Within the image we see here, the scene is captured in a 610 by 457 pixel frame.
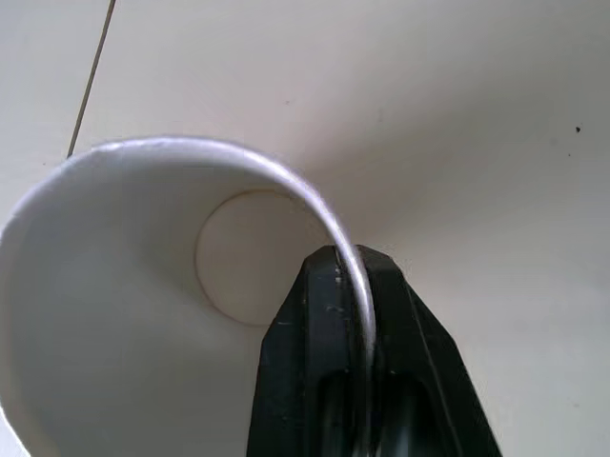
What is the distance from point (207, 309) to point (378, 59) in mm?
117

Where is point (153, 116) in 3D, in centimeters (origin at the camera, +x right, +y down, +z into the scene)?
(-6.5, -4.9, 16.2)

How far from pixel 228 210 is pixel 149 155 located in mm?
81

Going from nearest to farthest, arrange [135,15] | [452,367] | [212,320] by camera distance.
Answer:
[452,367] < [212,320] < [135,15]

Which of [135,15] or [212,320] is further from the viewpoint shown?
[135,15]

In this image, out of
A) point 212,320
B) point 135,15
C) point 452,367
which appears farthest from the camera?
point 135,15

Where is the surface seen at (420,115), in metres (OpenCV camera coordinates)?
(0.045, -0.044, 0.144)

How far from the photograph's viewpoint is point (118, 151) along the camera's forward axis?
62 millimetres

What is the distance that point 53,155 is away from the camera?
170mm

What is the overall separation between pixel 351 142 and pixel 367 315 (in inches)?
3.84

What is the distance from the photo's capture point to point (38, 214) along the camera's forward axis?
68 mm

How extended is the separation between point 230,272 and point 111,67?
110mm

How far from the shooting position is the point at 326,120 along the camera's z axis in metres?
0.150

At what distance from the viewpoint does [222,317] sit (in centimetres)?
14.0

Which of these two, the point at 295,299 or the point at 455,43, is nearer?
the point at 295,299

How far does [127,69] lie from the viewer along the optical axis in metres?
0.166

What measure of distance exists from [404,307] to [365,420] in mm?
20

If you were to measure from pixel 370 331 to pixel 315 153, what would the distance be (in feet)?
0.323

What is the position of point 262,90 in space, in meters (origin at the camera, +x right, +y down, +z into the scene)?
(-0.017, -0.057, 0.154)

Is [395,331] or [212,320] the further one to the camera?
[212,320]

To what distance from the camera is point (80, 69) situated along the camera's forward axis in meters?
0.170

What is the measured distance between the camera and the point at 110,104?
0.546 ft

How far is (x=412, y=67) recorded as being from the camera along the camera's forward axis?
0.145 metres
